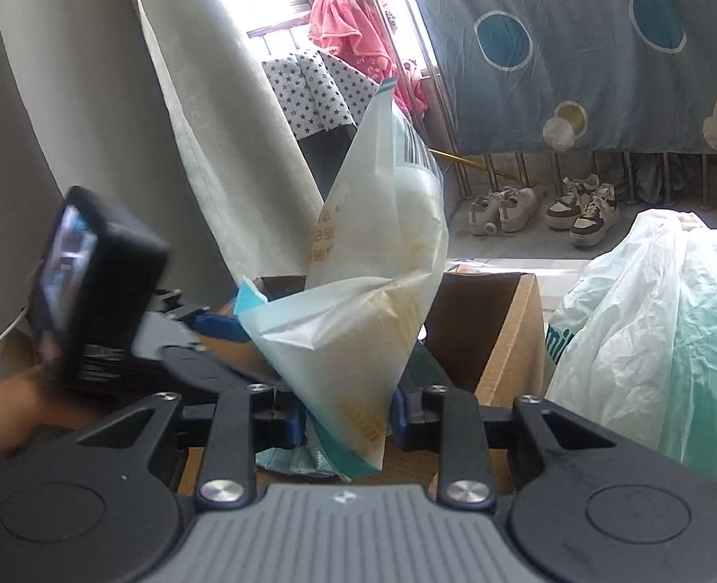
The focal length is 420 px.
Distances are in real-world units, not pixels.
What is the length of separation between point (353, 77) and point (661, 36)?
3.239 feet

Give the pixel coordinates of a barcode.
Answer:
(414,148)

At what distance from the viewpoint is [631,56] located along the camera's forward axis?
3.063ft

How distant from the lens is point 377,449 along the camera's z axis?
0.115 meters

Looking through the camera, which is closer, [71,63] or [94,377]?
[94,377]

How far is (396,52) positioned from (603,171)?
102.0 cm

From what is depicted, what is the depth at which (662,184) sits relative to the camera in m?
1.154

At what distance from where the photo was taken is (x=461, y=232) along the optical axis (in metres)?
1.578

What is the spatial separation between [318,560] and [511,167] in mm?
1775

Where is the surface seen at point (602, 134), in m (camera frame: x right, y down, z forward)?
(0.835, -0.525, 1.179)

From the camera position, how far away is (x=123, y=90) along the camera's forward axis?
682 mm

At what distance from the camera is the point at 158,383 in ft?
0.588

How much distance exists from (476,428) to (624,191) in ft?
5.150

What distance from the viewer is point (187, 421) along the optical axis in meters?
0.087

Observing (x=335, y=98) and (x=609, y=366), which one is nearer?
(x=609, y=366)

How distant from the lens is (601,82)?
1069 mm

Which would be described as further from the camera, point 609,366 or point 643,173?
point 643,173

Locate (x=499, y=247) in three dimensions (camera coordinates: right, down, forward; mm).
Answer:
(490, -150, 1396)
